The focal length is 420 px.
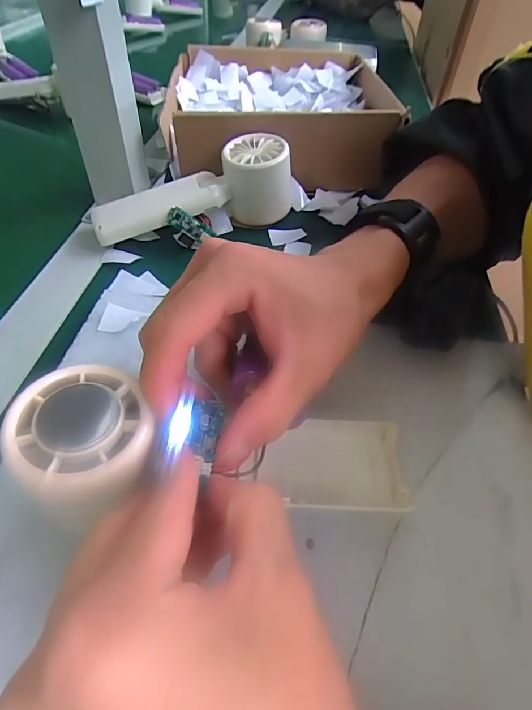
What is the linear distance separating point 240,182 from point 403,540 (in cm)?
28.0

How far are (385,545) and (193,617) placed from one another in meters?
0.120

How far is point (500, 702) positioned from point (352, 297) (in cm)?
16.7

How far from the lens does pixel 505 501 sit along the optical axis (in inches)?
7.90

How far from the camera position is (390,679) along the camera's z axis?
158 mm

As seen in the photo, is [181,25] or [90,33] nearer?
[90,33]

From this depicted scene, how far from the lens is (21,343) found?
27.5 cm

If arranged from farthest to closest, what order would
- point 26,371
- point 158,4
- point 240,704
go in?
point 158,4 > point 26,371 > point 240,704

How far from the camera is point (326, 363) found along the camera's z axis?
173 millimetres

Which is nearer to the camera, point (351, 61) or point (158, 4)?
point (351, 61)

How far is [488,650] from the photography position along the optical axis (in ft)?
0.542

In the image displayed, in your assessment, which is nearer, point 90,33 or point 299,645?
point 299,645

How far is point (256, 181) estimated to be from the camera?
0.340m

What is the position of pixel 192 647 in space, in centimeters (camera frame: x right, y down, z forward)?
(-1.6, 6.3, 9.1)

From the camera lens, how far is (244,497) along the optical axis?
0.450 feet

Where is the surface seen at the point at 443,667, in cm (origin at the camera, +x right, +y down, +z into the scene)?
(6.8, 11.9, 16.1)

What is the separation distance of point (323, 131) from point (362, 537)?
32.7 centimetres

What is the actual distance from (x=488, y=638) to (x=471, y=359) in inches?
5.85

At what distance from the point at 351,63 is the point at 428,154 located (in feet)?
0.869

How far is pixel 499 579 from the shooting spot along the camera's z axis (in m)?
0.178

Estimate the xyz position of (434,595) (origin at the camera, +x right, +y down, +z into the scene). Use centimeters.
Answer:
(7.1, 10.0, 17.7)

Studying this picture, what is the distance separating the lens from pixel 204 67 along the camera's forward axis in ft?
1.562

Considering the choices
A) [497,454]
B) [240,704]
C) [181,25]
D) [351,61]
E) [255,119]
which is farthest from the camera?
[181,25]
